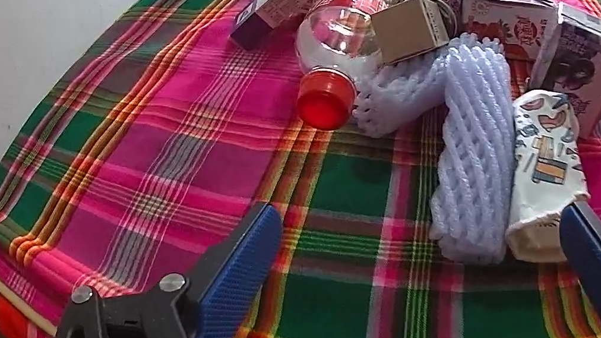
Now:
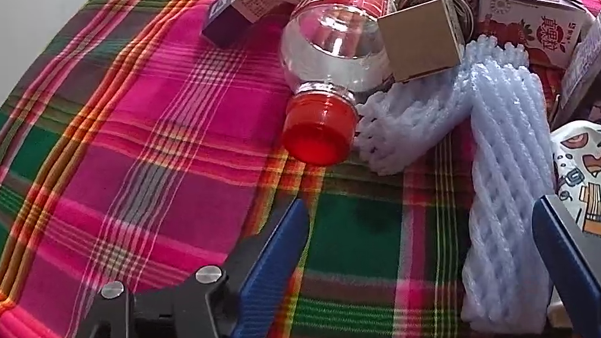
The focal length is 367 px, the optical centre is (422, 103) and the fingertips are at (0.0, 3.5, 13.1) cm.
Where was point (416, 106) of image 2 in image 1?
[400, 79]
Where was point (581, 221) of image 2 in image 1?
[533, 163]
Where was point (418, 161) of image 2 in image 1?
[405, 127]
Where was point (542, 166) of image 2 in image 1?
[499, 120]
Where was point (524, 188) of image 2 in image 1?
[483, 136]
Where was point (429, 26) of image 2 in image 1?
[409, 19]
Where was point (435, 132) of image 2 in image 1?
[415, 100]
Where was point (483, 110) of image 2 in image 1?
[452, 80]
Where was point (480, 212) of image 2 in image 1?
[446, 155]
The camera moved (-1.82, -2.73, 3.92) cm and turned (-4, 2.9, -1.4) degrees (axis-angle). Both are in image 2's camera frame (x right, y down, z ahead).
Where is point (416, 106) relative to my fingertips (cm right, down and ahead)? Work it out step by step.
Match in image 1: (400, 79)
Lens distortion: small
Without the rotation = (400, 79) rotated by (4, -2.9, 1.4) degrees = (382, 52)
Disparity in y = 52 − 106 = -54 px
Pixels from centre = 52 − 103 = -51 px
Depth = (focal length × move down − pixels from centre × move ahead) ÷ disparity = (367 × (-2.73) − (-51) × 3.92) ÷ (-54) = (-1001.91 − (-199.92)) ÷ (-54) = -801.99 ÷ (-54) = 14.9 cm
Right of the camera = (x − centre x) × depth ÷ focal length = (416 − 422) × 14.9 ÷ 367 = -0.2 cm
Down from the camera = (y − centre y) × depth ÷ focal length = (106 − 103) × 14.9 ÷ 367 = 0.1 cm
From the fingertips = (right, down, depth) − fingertips = (-0.2, 0.1, 14.9) − (0.0, 3.5, 13.1) = (-0.2, -3.4, 1.8) cm
Between the fingers? no
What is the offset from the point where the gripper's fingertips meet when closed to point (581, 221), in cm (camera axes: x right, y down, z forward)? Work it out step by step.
Match in image 1: (533, 163)
Lens distortion: too large to triangulate
Depth by eye ≈ 12.2 cm
Right of the camera ≈ 5.9 cm
Down from the camera ≈ 4.4 cm
From the fingertips = (right, down, depth) − fingertips = (5.9, 4.4, 12.2) − (0.0, 3.5, 13.1) = (5.9, 0.9, -0.9) cm
Between the fingers? no
